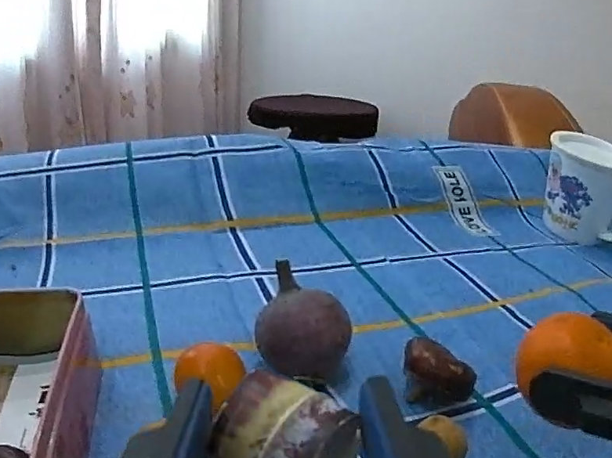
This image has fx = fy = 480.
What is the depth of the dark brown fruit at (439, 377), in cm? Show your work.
Real span ≈ 2.9 cm
Edge pixels: (439, 344), (439, 402)
Span in the image = 402 − 344 = 58 px
Distance = focal length × real span / span in the image = 480 × 2.9 / 58 = 24.0 cm
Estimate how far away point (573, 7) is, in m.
1.920
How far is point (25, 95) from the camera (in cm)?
117.1
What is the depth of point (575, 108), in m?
2.149
